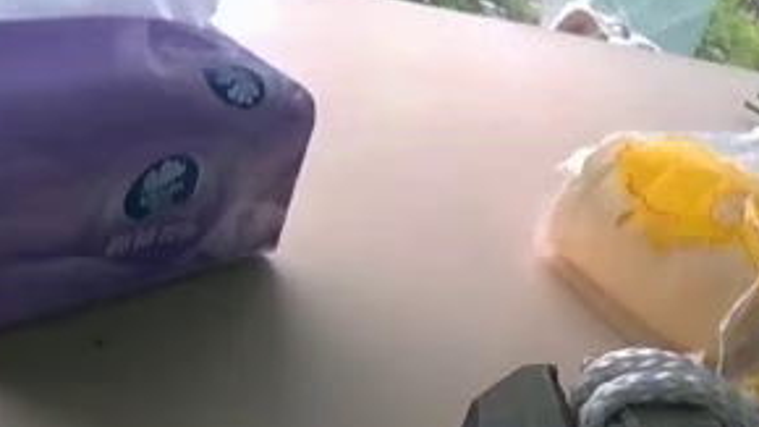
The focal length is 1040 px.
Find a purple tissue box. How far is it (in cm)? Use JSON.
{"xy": [74, 158], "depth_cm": 25.6}
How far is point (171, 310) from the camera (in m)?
0.311
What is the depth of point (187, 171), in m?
0.288
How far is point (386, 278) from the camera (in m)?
0.371
